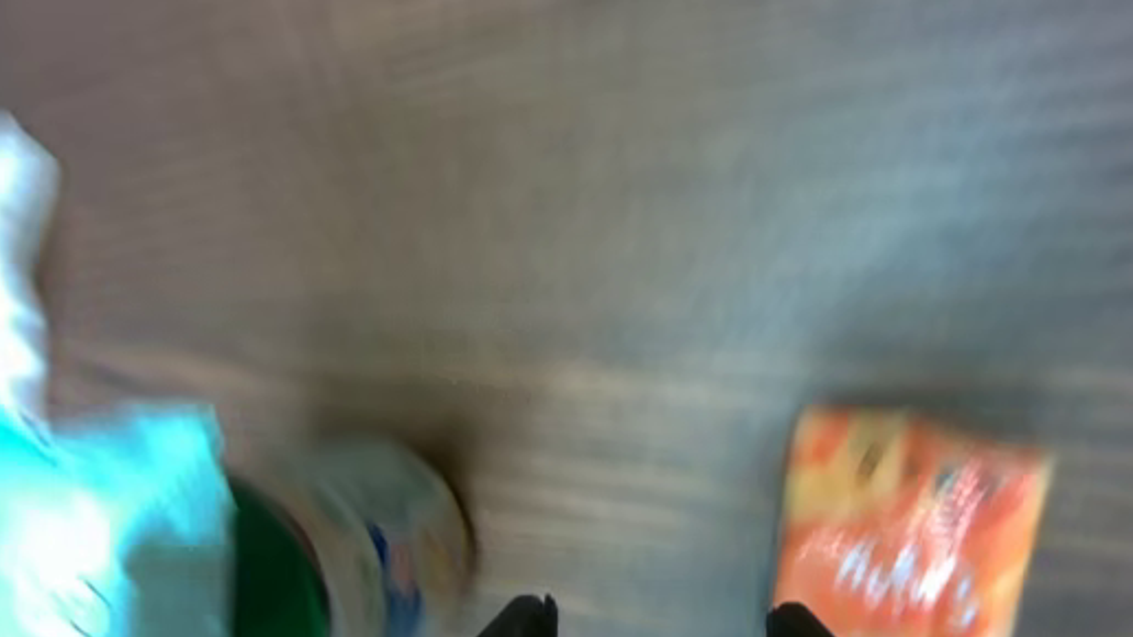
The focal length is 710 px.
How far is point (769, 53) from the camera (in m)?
0.177
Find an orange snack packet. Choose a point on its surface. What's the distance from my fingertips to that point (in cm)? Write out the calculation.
Where the fingertips would meet: pixel (664, 636), depth ≈ 9.5 cm
Orange snack packet: pixel (914, 497), depth ≈ 14.8 cm
Forward = object depth - fingertip depth = 14.8 - 9.5 = 5.3 cm
Right of the fingertips ≈ 5.2 cm
Down from the fingertips ≈ -0.9 cm
Distance = sqrt(forward^2 + right^2 + down^2) = sqrt(5.3^2 + 5.2^2 + (-0.9)^2) = 7.5 cm
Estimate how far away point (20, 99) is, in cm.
25.1
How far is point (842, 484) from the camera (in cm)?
15.2
